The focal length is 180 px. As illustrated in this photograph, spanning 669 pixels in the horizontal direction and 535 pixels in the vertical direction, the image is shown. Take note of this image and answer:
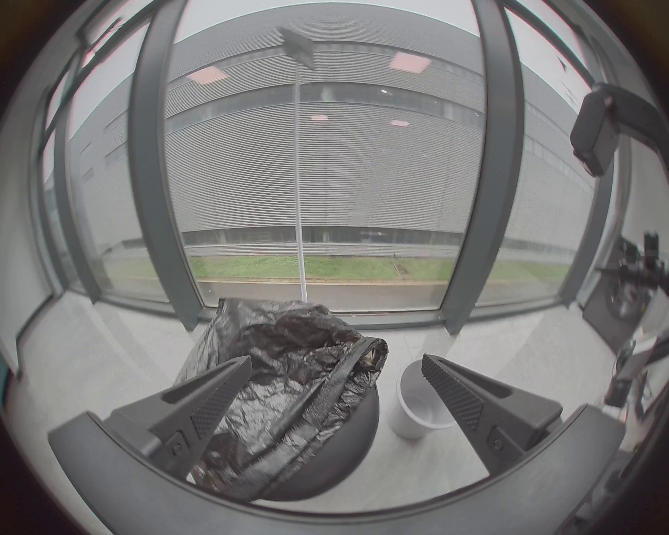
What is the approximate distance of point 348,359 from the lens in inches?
9.71

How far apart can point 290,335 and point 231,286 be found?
78.6 centimetres

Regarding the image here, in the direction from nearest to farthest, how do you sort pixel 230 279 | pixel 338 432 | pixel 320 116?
pixel 338 432 < pixel 320 116 < pixel 230 279

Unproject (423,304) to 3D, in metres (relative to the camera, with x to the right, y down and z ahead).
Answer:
(0.504, 0.205, 0.952)

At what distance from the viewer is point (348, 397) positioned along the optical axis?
0.217 metres

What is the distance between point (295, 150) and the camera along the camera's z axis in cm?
58.5

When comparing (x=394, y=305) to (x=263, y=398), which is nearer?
(x=263, y=398)

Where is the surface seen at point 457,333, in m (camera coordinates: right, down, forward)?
(0.672, 0.353, 0.842)

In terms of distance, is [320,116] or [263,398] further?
[320,116]

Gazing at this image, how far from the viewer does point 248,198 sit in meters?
0.667

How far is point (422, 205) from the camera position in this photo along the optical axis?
687 millimetres

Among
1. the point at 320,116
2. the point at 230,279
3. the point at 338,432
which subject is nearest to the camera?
the point at 338,432

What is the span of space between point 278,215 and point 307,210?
4.70 inches

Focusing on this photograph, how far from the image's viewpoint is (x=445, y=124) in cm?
51.8

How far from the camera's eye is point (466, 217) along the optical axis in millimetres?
704

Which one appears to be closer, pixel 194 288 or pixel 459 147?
pixel 459 147

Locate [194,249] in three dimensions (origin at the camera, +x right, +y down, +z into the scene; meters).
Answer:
(-0.703, -0.098, 0.768)

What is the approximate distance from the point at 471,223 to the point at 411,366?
26.44 inches

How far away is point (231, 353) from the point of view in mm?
227

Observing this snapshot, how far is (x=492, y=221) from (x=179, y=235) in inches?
55.58

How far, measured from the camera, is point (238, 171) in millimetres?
612

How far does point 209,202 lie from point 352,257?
685 millimetres

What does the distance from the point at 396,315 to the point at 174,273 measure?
1.182 metres
